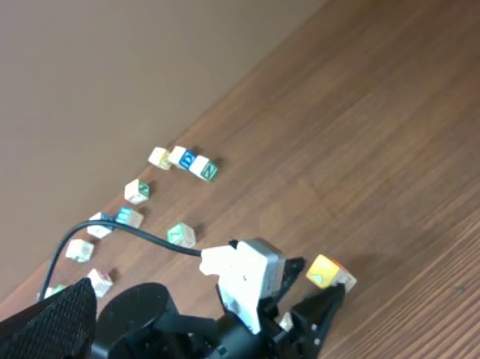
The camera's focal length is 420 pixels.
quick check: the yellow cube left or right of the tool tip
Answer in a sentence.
In this image, the yellow cube sits on the gripper's right.
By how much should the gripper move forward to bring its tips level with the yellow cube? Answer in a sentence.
Moving straight along its axis, the tool tip reaches the level of the yellow cube after 0.286 m.
